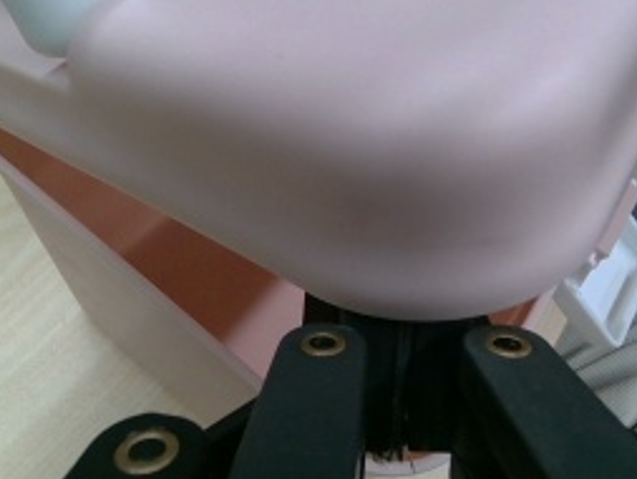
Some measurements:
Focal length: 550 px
Depth ordering question: pixel (x=245, y=74) in front of pixel (x=66, y=452) relative to the camera?
(1) No
(2) Yes
Answer: (2) Yes
Depth ordering question: pixel (x=46, y=213) in front of pixel (x=13, y=119) relative to the camera?
(1) Yes
(2) No
Answer: (2) No
Depth ordering question: pixel (x=84, y=298) in front of pixel (x=232, y=311) relative to the camera?
(1) No
(2) Yes
Answer: (2) Yes
Work out how far pixel (x=298, y=397) is from the camera's viewpoint.
(1) 0.06 meters
(2) 0.03 meters
Answer: (1) 0.06 meters
How far is pixel (x=232, y=311) located from pixel (x=84, y=298)?
(1) 0.05 meters
(2) 0.10 meters
(3) 0.07 meters
Answer: (3) 0.07 meters
